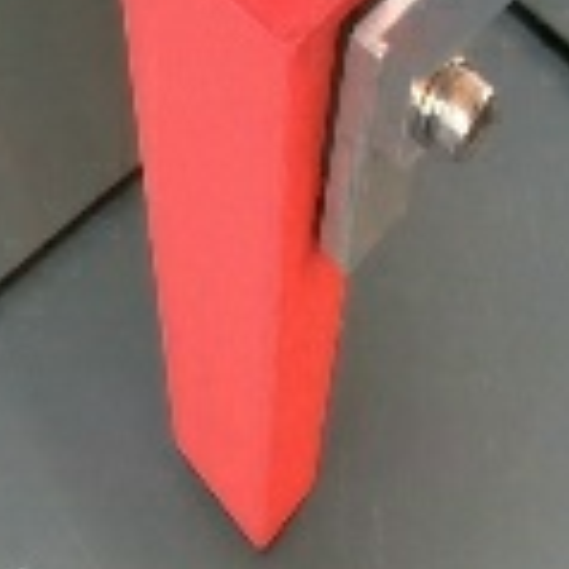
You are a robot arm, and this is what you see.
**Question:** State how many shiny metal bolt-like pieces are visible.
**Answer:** There is one shiny metal bolt-like piece.

**Question:** Between the bar at (236, 193) and the surface at (566, 404), how far is it? Use m. Reply in plain English.
**Answer:** About 0.170 m apart.

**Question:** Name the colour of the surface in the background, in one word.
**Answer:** Grey

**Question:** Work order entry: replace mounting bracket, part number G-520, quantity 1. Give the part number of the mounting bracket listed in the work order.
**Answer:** Part number G-520

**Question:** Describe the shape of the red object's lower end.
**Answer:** It tapers to a point.

**Question:** Of the bar at (236, 193) and the surface at (399, 327), which lies nearer to the camera? Reply in plain English.
**Answer:** I'd say the bar at (236, 193).

